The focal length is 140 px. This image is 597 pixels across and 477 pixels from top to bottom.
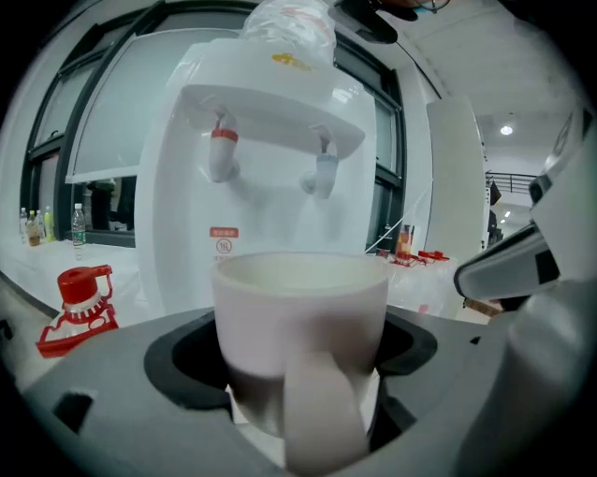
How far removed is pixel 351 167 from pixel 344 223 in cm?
8.2

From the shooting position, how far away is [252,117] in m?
0.12

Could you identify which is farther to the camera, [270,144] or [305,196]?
[305,196]

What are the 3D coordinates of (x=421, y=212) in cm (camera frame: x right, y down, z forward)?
(97.8, -20.3, 90.5)

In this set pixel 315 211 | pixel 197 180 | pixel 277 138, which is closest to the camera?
pixel 197 180

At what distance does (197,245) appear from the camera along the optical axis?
13.7 centimetres

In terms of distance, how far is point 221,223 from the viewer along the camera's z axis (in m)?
0.15

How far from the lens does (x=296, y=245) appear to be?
18.6cm

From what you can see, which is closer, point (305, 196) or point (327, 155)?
point (327, 155)

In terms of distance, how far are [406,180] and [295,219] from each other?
136.5cm

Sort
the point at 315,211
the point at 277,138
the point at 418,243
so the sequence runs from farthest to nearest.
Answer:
the point at 418,243, the point at 315,211, the point at 277,138

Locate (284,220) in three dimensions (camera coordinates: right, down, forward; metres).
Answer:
(-0.017, -0.023, 0.176)

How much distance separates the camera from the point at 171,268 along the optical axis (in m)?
0.12

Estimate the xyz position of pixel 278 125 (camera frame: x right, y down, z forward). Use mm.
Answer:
(-24, -132, 138)

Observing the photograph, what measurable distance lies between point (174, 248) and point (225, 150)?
114mm

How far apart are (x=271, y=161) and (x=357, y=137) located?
12.7cm

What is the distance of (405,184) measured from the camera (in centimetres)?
103.0

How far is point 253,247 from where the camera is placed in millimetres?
164

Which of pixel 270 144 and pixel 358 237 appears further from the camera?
pixel 358 237

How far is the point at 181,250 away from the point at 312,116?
0.704ft

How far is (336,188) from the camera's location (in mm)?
193

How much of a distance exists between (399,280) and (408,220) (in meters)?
0.73

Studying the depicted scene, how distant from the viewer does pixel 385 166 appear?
3.378ft
